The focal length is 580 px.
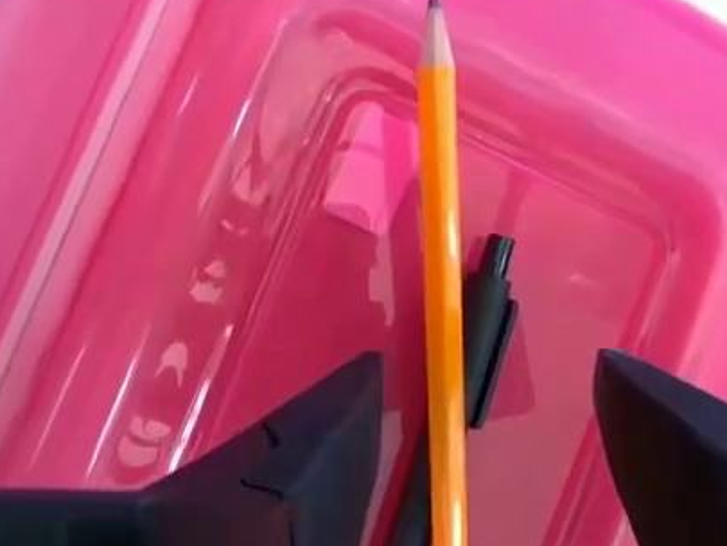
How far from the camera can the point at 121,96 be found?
122 millimetres

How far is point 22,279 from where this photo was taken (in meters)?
0.119

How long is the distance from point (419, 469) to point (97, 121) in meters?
0.097

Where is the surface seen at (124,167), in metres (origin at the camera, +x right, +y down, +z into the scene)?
(-0.047, -0.021, 0.121)

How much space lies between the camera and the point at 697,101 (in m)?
0.147

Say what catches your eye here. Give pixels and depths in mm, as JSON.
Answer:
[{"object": "orange pencil", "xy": [444, 270], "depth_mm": 115}]

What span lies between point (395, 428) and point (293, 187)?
5.7 centimetres

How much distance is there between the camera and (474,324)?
125 millimetres

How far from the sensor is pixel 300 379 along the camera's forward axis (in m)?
0.128

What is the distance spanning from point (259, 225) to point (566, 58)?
84mm

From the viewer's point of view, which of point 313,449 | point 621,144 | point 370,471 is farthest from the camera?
point 621,144

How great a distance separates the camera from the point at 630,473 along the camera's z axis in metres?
0.086

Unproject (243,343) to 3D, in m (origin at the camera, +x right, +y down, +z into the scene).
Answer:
(-0.025, 0.015, 0.127)

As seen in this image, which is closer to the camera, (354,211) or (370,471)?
(370,471)

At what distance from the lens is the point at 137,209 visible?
12.2 cm

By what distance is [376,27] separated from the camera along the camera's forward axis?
0.425ft

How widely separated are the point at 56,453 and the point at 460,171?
4.03 inches
